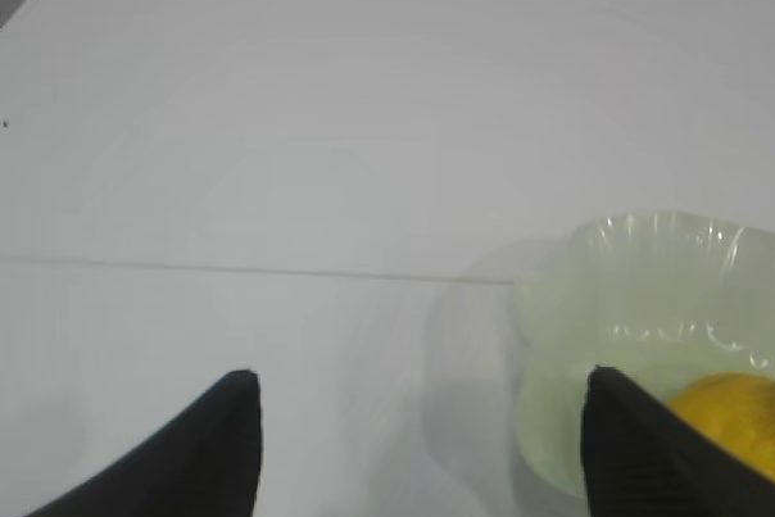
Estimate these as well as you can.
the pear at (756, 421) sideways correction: Right 12.6 cm.
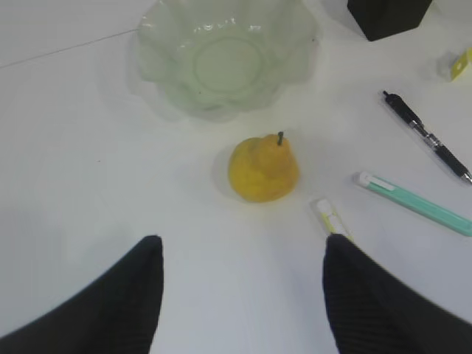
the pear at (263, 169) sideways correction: Right 2.3 cm.
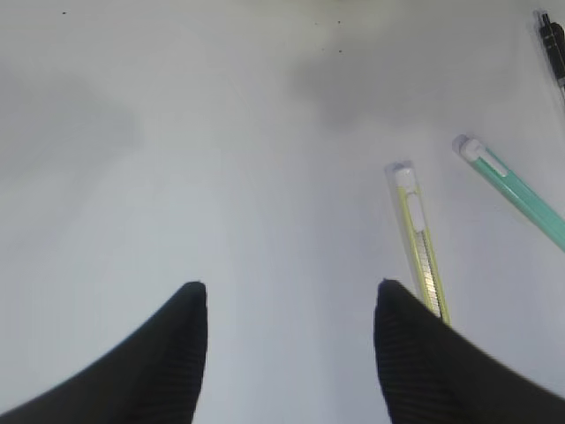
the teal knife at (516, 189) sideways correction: Right 17.4 cm.
